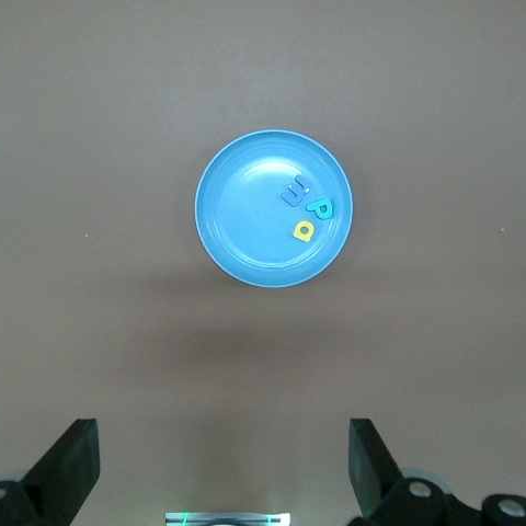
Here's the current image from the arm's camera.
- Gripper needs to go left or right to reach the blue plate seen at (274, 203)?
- Right
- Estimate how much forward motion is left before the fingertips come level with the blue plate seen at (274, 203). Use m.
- Around 0.395 m
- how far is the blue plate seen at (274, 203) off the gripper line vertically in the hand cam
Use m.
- Up 0.111 m
